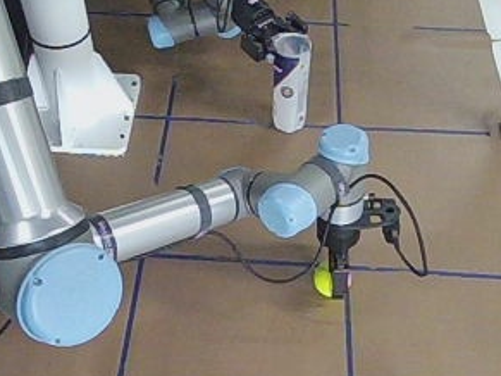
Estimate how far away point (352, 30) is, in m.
1.69
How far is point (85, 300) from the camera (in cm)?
68.2
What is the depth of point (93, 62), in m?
1.34
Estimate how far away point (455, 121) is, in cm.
148.9
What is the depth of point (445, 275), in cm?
122.9
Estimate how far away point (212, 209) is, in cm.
96.0
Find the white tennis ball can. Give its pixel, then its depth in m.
(291, 49), 1.332 m
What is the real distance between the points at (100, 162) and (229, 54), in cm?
48.4
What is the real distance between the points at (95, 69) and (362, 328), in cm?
77.9
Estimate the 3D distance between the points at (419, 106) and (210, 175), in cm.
54.4
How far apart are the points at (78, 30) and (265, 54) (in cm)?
37.7
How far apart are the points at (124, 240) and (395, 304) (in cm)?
56.2
